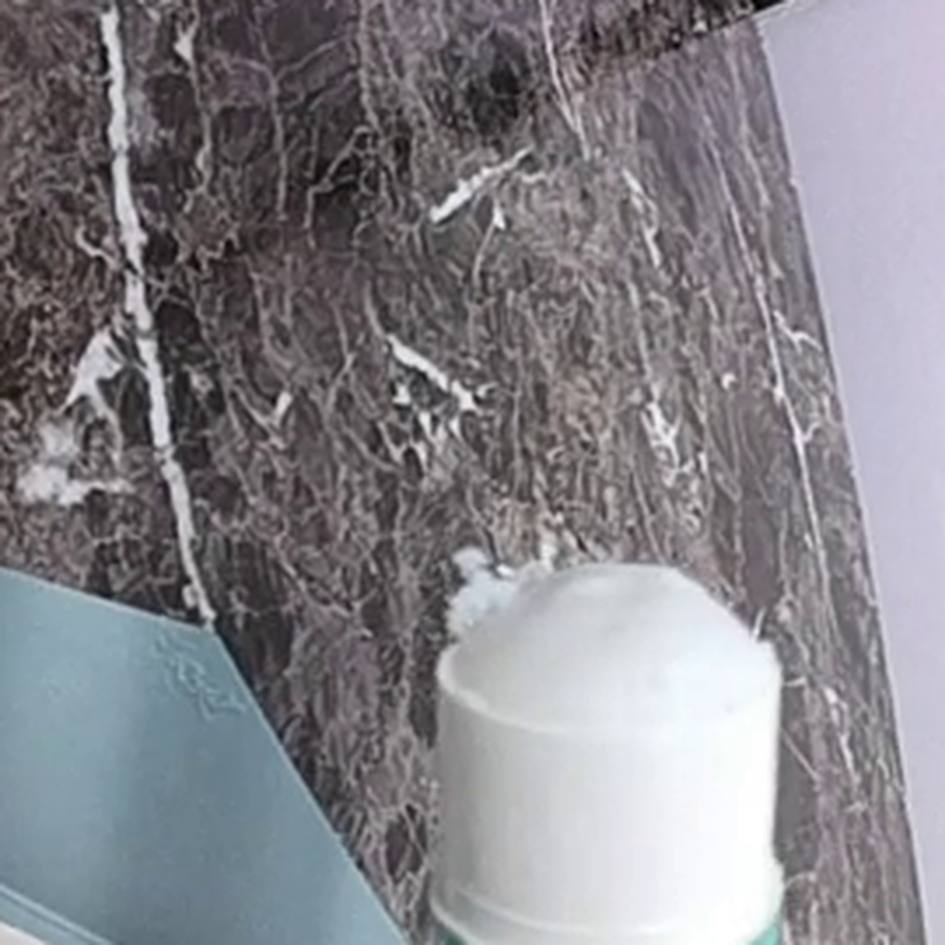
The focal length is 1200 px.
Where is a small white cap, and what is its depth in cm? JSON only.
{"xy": [607, 701], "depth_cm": 6.7}
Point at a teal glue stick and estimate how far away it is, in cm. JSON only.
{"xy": [607, 883], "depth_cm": 6.6}
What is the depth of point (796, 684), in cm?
50.6
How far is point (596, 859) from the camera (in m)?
0.07
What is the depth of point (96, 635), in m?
0.17
